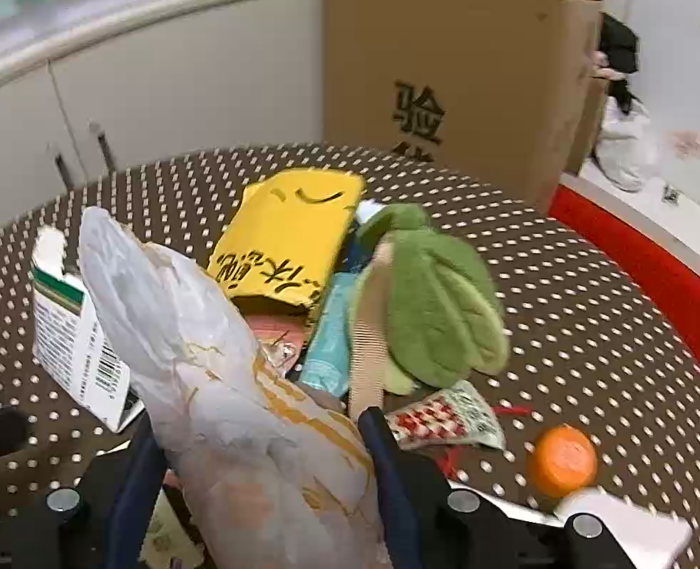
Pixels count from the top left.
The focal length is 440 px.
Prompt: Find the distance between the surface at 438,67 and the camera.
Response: I'd say 0.649 metres.

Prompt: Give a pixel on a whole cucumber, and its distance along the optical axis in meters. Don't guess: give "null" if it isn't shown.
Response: null

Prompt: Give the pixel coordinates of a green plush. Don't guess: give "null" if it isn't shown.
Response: 432,301

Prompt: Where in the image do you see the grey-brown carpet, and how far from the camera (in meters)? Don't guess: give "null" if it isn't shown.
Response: null

